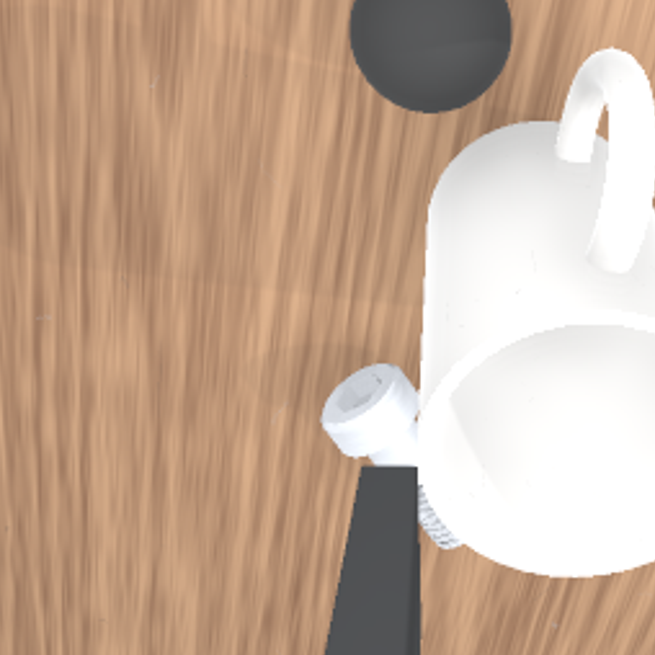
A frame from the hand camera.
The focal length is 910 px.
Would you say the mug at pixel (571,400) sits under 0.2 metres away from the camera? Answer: no
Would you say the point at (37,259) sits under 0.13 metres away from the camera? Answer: no
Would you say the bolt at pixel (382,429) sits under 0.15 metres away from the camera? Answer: no
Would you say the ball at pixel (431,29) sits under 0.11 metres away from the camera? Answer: no
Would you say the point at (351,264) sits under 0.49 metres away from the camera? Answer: yes
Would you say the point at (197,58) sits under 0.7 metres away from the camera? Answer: yes
